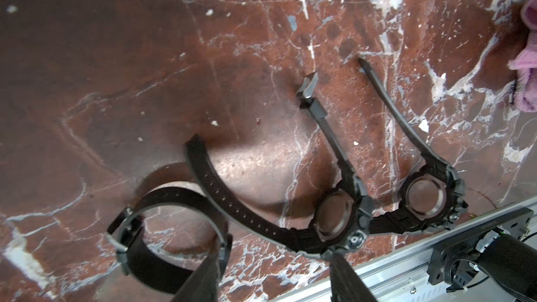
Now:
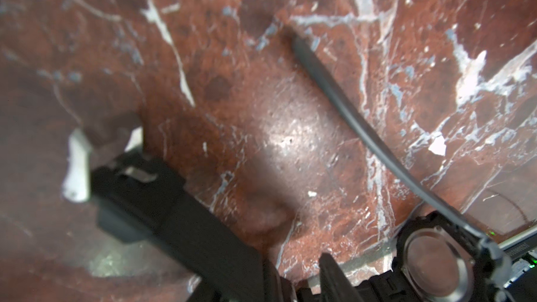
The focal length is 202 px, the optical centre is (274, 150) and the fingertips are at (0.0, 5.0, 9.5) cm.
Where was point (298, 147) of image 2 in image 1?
[352, 113]
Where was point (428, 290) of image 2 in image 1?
[422, 211]
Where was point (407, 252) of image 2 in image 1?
[408, 194]
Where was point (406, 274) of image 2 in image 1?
[408, 208]
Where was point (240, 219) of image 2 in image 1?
[319, 151]
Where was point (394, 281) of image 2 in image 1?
[401, 213]
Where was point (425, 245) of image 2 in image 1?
[419, 187]
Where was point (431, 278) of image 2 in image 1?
[423, 205]
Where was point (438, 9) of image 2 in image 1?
[419, 51]
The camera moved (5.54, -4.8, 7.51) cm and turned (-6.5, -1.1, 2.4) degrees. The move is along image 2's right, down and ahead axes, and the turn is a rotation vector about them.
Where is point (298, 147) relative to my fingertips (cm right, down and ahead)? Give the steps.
In image 1: (352, 113)
Lens distortion: small
Without the rotation = (352, 113) rotated by (6.5, 1.1, -2.4) degrees = (357, 85)
Parallax in y = 85 - 147 = -62 px
Pixels from centre = 85 - 150 = -65 px
Depth = (focal length * move down - pixels from centre * move ahead) / parallax = (202 * (-4.8) - (-65) * 7.51) / (-62) = (-969.6 - (-488.15)) / (-62) = -481.45 / (-62) = 7.8 cm
Right of the camera = (x - centre x) * depth / focal length = (298 - 274) * 7.8 / 202 = 0.9 cm
Down from the camera = (y - centre y) * depth / focal length = (147 - 150) * 7.8 / 202 = -0.1 cm
From the fingertips = (right, down, depth) - fingertips = (0.9, -0.1, 7.8) - (0.0, 5.0, 9.5) = (0.9, -5.1, -1.7) cm
Is that point where the fingertips would close? no
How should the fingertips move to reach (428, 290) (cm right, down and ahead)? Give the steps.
In image 1: (422, 211)
Lens distortion: small
Without the rotation = (422, 211) rotated by (6.5, 1.1, -2.4) degrees = (426, 181)
Parallax in y = 181 - 290 = -109 px
Pixels from centre = 181 - 150 = 31 px
Depth = (focal length * move down - pixels from centre * move ahead) / parallax = (202 * (-4.8) - 31 * 7.51) / (-109) = (-969.6 - 232.81) / (-109) = -1202.41 / (-109) = 11.0 cm
Right of the camera: about 8.5 cm
Down from the camera: about 7.2 cm
From the fingertips = (right, down, depth) - fingertips = (8.5, 7.2, 11.0) - (0.0, 5.0, 9.5) = (8.5, 2.2, 1.5) cm
Is that point where the fingertips would close? no
